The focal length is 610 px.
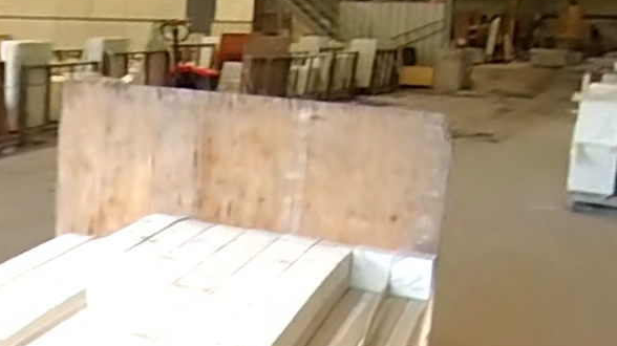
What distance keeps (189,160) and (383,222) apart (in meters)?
0.616

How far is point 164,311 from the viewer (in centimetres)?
127.2

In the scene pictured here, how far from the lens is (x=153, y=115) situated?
73.73 inches

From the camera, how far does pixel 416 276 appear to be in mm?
1595

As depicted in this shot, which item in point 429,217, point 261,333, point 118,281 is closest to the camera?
point 261,333

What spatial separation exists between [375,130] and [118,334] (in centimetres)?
85.8

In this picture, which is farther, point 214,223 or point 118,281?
point 214,223

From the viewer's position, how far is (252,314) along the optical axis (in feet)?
4.133

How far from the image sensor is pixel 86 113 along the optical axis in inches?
76.19

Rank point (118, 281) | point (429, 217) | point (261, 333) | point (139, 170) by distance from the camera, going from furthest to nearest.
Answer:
point (139, 170) → point (429, 217) → point (118, 281) → point (261, 333)

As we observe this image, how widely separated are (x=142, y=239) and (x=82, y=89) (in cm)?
57.2

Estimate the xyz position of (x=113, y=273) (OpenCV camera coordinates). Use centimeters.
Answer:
(-48.4, 24.9, 151.7)

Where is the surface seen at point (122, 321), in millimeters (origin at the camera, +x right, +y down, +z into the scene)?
(-378, 301, 1236)

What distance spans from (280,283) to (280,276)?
0.040 meters

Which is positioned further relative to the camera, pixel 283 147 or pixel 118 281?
pixel 283 147

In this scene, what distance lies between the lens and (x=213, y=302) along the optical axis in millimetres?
1314

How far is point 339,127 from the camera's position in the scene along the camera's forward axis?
170.0 cm

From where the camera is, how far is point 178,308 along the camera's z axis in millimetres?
1286

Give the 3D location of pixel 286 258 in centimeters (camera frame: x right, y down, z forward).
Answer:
(-5.4, 21.6, 154.8)

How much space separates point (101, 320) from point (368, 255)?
0.718 m

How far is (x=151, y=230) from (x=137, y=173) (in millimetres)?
257

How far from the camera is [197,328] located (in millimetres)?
1199
